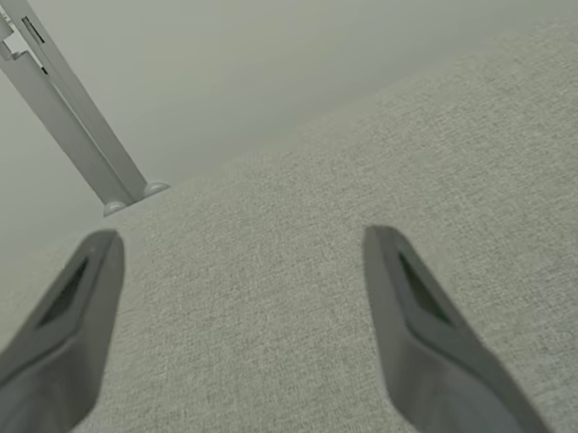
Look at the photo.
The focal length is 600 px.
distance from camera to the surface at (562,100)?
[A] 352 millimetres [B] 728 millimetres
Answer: [A] 352 millimetres
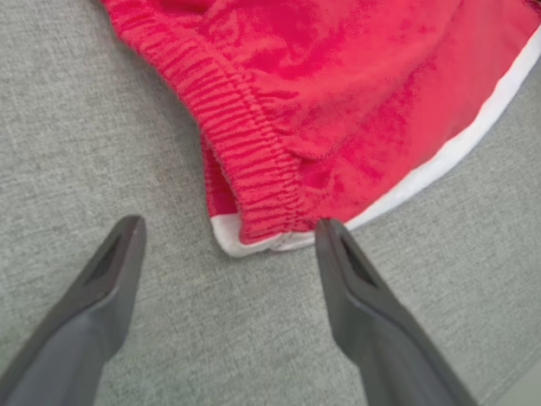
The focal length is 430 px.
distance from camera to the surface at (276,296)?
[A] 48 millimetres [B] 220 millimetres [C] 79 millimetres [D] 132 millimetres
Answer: [D] 132 millimetres
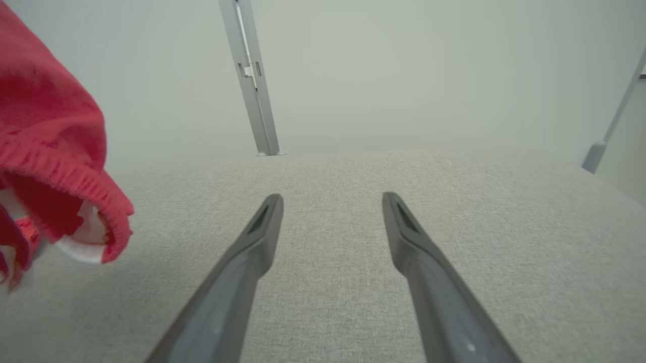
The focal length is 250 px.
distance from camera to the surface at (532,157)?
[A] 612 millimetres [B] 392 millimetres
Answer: [B] 392 millimetres
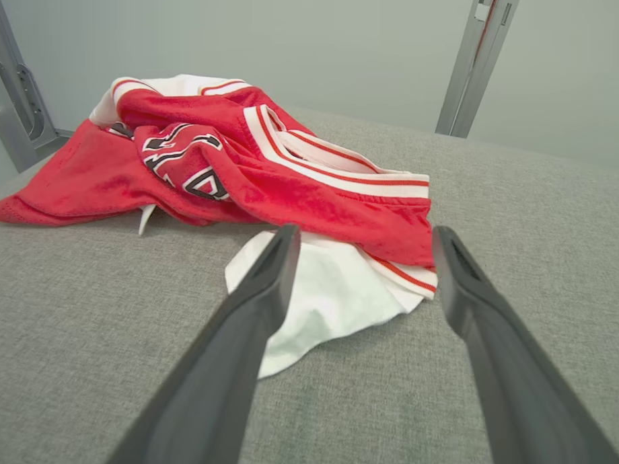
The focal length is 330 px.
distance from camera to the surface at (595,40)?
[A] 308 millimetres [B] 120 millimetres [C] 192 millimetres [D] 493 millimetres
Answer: [D] 493 millimetres
